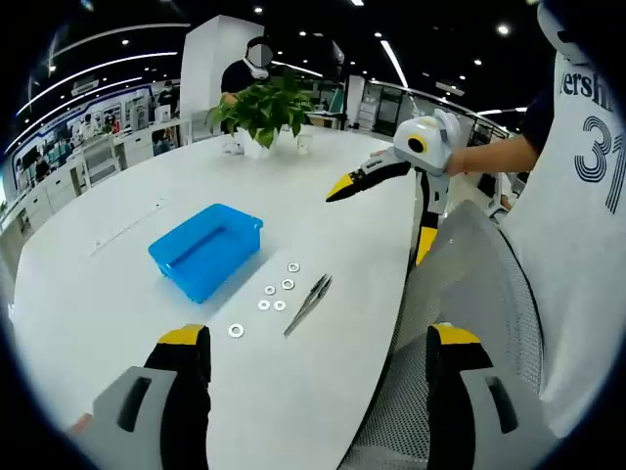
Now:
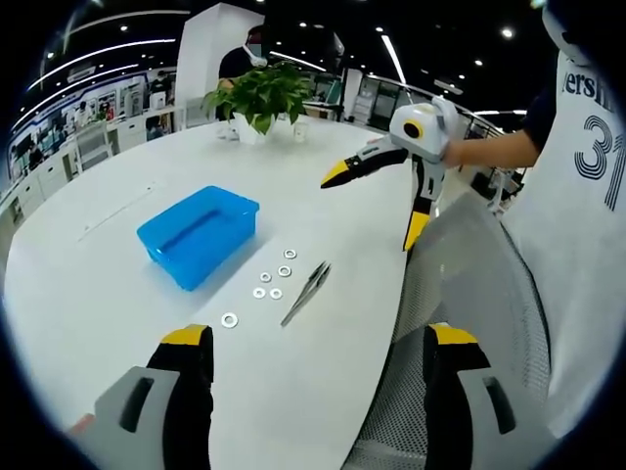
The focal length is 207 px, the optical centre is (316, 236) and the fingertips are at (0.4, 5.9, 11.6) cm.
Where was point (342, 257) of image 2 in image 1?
[344, 269]
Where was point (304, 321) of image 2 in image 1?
[306, 331]
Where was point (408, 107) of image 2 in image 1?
[411, 121]
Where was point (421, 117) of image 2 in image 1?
[424, 131]
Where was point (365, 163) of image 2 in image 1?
[369, 176]
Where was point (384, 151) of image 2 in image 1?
[388, 164]
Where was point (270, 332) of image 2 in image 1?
[274, 341]
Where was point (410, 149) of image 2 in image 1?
[413, 162]
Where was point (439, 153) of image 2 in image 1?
[443, 166]
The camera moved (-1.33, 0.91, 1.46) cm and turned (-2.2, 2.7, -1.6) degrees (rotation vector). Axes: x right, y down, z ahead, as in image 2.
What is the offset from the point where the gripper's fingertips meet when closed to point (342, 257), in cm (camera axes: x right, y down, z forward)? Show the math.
Same point in image 1: (344, 269)
Lens distortion: small
With the camera's turn undone = (344, 269) rotated by (2.2, -2.7, 1.6) degrees = (333, 261)
Disparity in x = 333 − 342 = -9 px, too small to triangulate
Depth by eye ≈ 32.9 cm
Right of the camera = (x − centre x) × depth / focal length = (342 − 316) × 32.9 / 207 = 4.1 cm
Down from the camera = (y − centre y) × depth / focal length = (257 − 236) × 32.9 / 207 = 3.3 cm
Offset = (right, down, depth) − fingertips = (4.1, 3.3, 32.9) − (0.4, 5.9, 11.6) = (3.7, -2.6, 21.3) cm
Would closing now pinch that exact spot? no
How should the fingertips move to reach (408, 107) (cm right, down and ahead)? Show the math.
Same point in image 1: (411, 121)
Lens distortion: too large to triangulate
Depth by eye ≈ 20.4 cm
Right of the camera ≈ 11.5 cm
Down from the camera ≈ -16.2 cm
Offset = (right, down, depth) − fingertips = (11.5, -16.2, 20.4) − (0.4, 5.9, 11.6) = (11.1, -22.1, 8.8) cm
Would closing now pinch that exact spot? no
